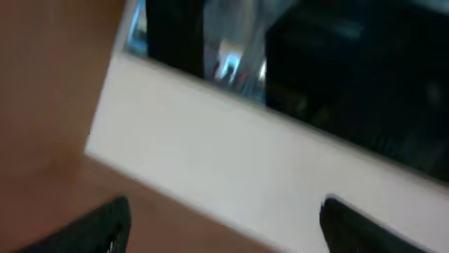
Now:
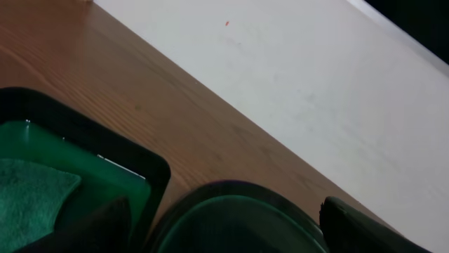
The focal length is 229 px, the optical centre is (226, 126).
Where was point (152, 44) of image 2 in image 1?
[136, 174]
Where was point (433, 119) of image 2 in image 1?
[365, 193]
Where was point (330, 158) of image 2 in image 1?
[300, 240]
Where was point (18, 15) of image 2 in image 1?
[34, 193]
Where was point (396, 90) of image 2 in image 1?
[329, 176]
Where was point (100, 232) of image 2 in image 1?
on the gripper
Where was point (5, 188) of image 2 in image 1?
out of view
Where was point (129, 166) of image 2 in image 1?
out of view
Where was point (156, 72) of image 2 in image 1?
[140, 203]
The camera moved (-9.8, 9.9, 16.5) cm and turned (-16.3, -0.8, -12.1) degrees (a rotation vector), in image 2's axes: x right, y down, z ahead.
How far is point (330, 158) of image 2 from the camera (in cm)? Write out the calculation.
In image 1: (300, 240)
Lens distortion: small
With the camera's turn undone = (300, 240) rotated by (16.3, 0.8, 12.1) degrees = (279, 179)
Disparity in x = 279 - 330 = -51 px
Pixels from centre = 279 - 226 = 53 px
Depth = (focal length * move right - pixels from centre * move ahead) / disparity = (229 * (-9.8) - 53 * 16.5) / (-51) = (-2244.2 - 874.5) / (-51) = -3118.7 / (-51) = 61.2 cm
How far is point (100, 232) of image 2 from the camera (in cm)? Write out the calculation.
In image 1: it moves with the camera, so can't triangulate
Estimated depth: about 7.4 cm
